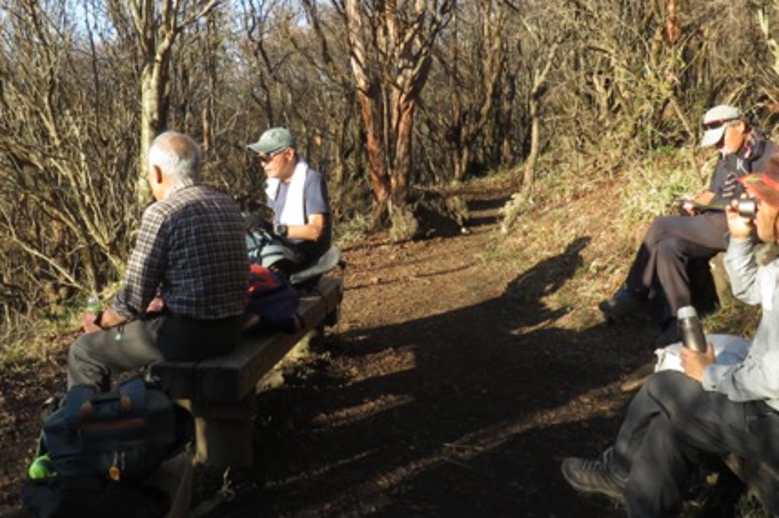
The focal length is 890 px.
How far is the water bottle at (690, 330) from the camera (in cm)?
340.6
